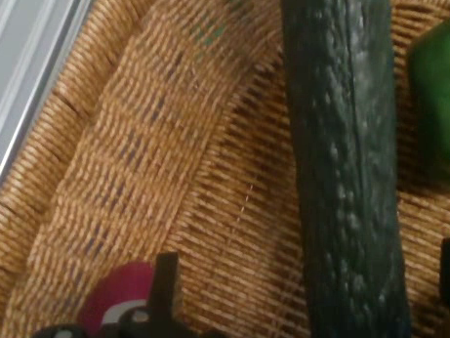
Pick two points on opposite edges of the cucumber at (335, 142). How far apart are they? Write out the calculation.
True size ≈ 3.4 cm
Edge pixels: (293, 145), (394, 139)
Size in pixels = sqrt((394 - 293)^2 + (145 - 139)^2) = 101 px
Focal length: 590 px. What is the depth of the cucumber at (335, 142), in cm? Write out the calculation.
Depth = focal length * true size / size in pixels = 590 * 3.4 / 101 = 19.9 cm
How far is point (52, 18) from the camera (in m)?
0.37
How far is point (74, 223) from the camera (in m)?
0.24
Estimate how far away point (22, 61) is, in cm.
36.5
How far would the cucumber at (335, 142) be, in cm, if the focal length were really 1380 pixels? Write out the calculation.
Depth = focal length * true size / size in pixels = 1380 * 3.4 / 101 = 46.5 cm
